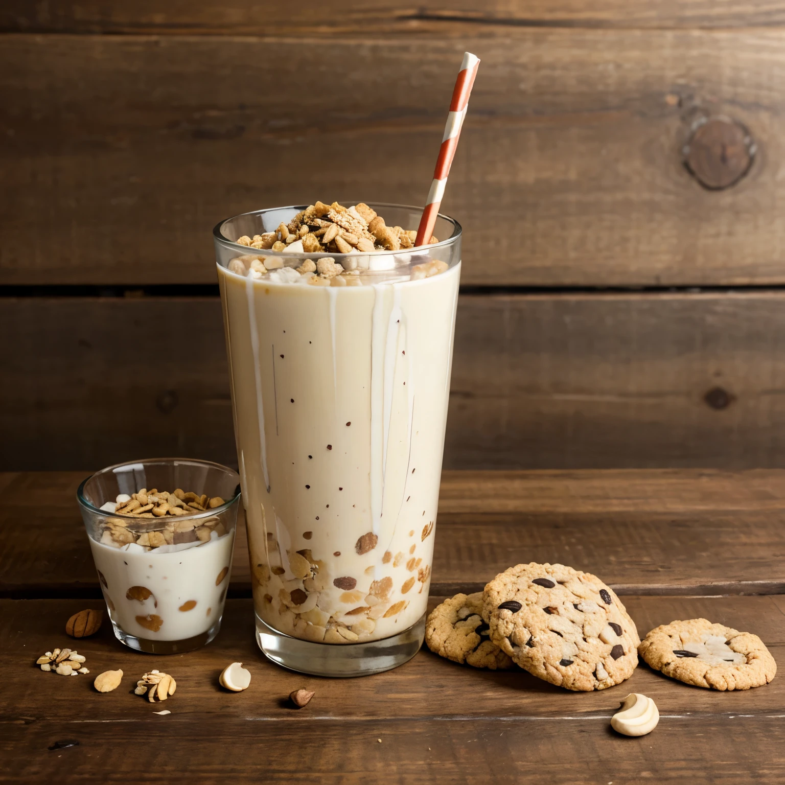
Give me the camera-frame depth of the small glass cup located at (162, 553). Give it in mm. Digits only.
464
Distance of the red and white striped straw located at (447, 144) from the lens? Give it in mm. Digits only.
443
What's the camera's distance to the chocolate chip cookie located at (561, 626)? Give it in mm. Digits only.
452
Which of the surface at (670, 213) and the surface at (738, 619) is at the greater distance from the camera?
surface at (670, 213)
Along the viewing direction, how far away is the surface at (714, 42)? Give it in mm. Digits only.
635
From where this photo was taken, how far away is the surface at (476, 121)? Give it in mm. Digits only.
638
